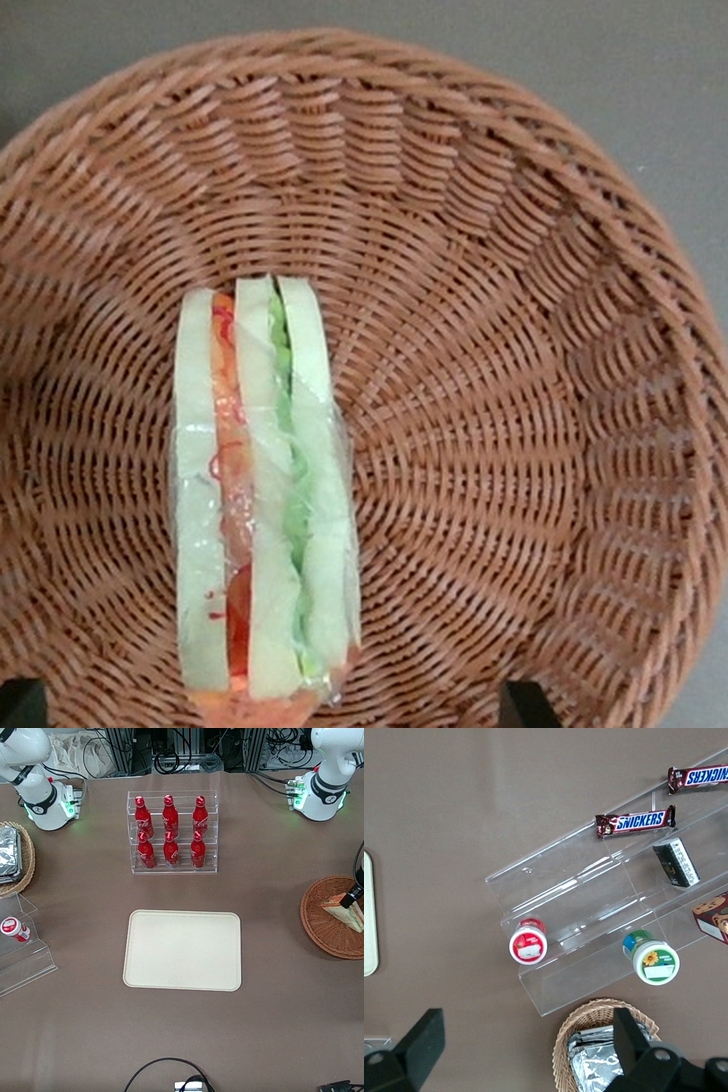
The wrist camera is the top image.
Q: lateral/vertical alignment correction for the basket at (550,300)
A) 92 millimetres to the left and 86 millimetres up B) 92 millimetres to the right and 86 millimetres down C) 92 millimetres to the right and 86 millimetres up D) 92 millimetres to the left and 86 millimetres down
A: C)
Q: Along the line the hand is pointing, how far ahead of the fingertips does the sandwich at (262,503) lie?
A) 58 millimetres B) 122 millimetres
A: A)
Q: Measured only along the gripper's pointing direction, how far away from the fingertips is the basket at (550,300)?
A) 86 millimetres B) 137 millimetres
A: B)
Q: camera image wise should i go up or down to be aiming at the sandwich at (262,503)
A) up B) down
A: A)
